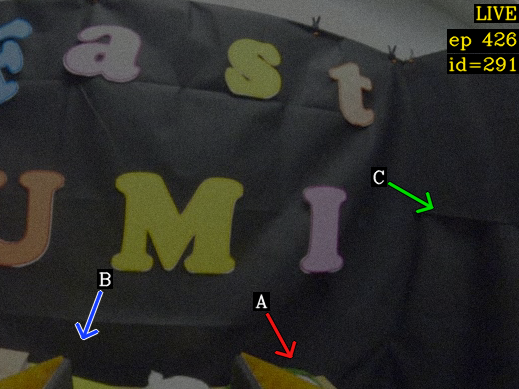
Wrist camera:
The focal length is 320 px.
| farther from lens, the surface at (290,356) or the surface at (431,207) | the surface at (431,207) |
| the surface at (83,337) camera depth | 68.8 centimetres |
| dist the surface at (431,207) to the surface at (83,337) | 128.8 centimetres |
